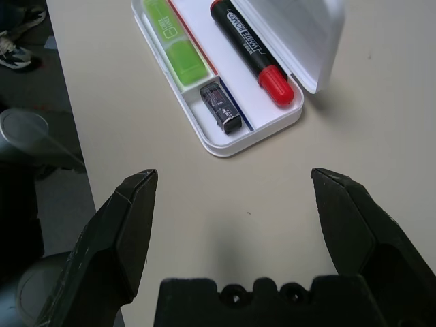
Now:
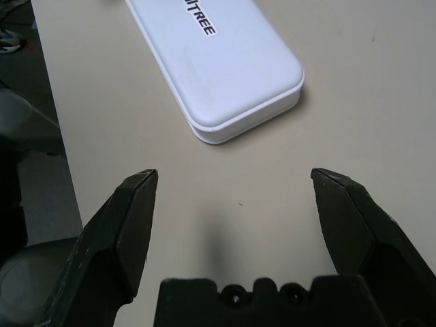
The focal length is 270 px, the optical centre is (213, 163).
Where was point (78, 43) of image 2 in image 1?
[95, 66]
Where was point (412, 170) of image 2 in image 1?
[411, 179]
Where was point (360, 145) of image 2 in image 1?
[360, 156]
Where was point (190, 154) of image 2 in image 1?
[201, 167]
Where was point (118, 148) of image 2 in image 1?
[133, 162]
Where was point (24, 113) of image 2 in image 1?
[41, 129]
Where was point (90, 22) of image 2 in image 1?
[106, 46]
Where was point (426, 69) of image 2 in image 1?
[421, 83]
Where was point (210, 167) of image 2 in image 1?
[219, 179]
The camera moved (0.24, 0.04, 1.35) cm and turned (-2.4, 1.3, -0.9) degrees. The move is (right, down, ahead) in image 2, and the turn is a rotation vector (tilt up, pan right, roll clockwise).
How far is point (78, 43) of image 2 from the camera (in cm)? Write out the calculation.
Match in image 1: (95, 66)
Lens distortion: small
With the camera's turn undone = (95, 66) rotated by (2.4, -1.3, 0.9) degrees = (87, 50)
Shift in x = 87 - 78 = 9 px, too small to triangulate
Depth by eye: about 23.8 cm
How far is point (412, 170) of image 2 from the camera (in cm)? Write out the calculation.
Match in image 1: (411, 179)
Lens distortion: small
With the camera's turn undone = (411, 179) rotated by (2.4, -1.3, 0.9) degrees = (401, 171)
Shift in x = 401 - 412 = -11 px
Pixels from centre = 401 - 213 = 188 px
Depth = (focal length * move right - pixels from centre * move ahead) / shift = (270 * 0.24 - 188 * 1.35) / (-11) = (64.8 - 253.8) / (-11) = -189 / (-11) = 17.2 cm
